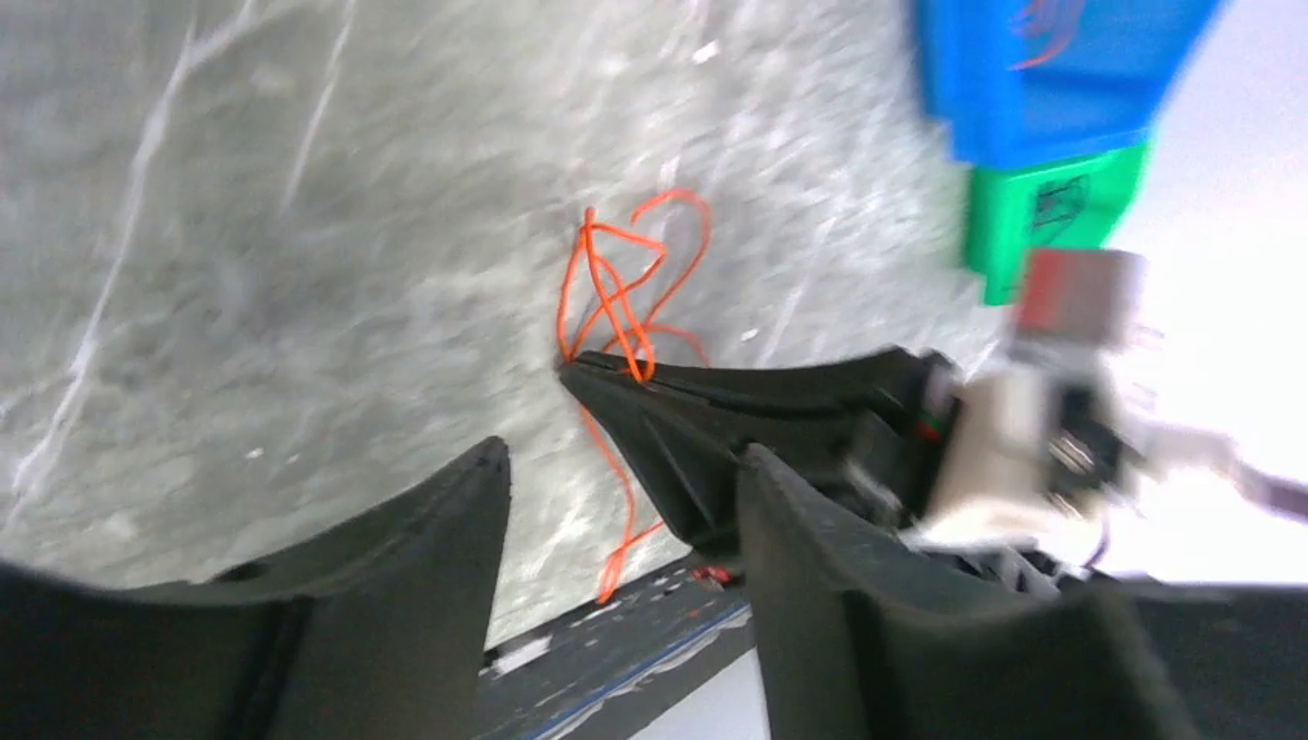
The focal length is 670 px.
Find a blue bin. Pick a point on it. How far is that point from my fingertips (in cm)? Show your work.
Where the fingertips would meet: at (624, 452), depth ≈ 14.9 cm
Blue bin: at (1065, 108), depth ≈ 35.9 cm
Ahead = object depth − fingertip depth = 35.9 − 14.9 = 21.0 cm
Right of the fingertips ≈ 23.1 cm
Down from the fingertips ≈ -16.2 cm
Straight-line distance = √(ahead² + right² + down²) = √(21.0² + 23.1² + (-16.2)²) = 35.2 cm
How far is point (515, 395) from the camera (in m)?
0.249
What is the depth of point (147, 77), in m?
0.141
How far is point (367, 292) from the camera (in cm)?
19.3
